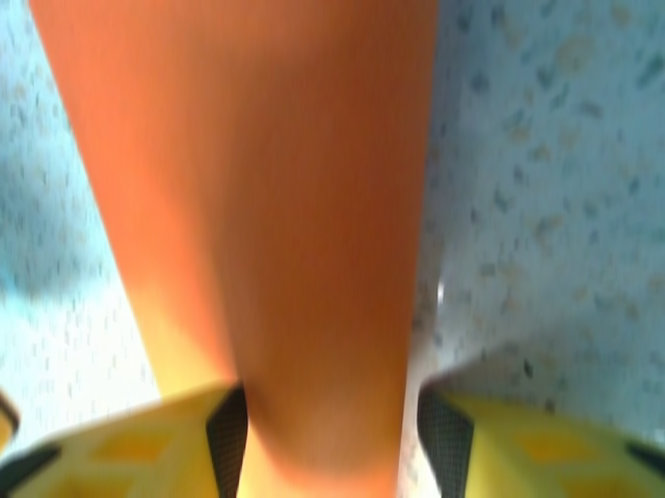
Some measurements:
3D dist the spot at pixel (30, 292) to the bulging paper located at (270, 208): 119 mm
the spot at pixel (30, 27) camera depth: 88 mm
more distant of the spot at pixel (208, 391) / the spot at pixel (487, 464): The spot at pixel (208, 391)
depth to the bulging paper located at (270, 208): 76 mm
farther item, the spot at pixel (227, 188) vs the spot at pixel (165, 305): The spot at pixel (165, 305)
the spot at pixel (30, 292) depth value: 143 mm
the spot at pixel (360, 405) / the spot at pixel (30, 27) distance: 110 mm
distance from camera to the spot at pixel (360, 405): 91 mm
